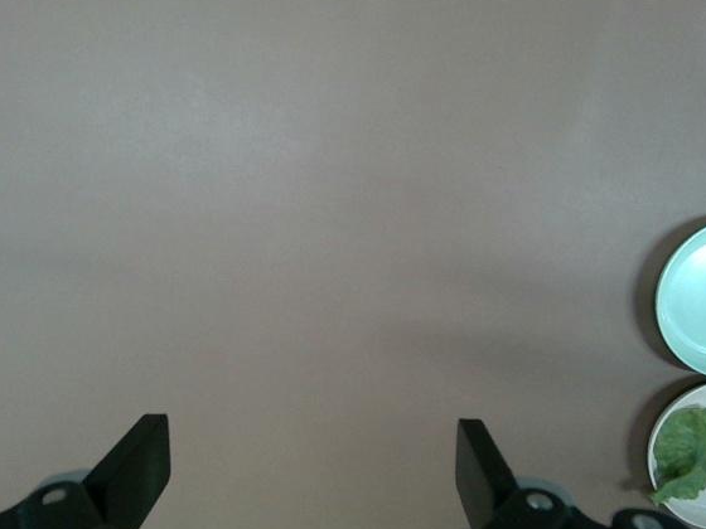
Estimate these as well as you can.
How much distance separates the camera from the surface at (578, 273)? Roughly is fine.
=> The camera is 602 mm from the surface at (578, 273).
How much distance separates the camera from the surface at (518, 471)? Roughly is fine.
=> About 638 mm from the camera.
i need the depth for the surface at (104, 57)
Roughly is fine.
=> Depth: 569 mm.
If I'm looking through this camera, how far away is the surface at (504, 404)? Roughly is fine.
=> I'd say 626 mm.
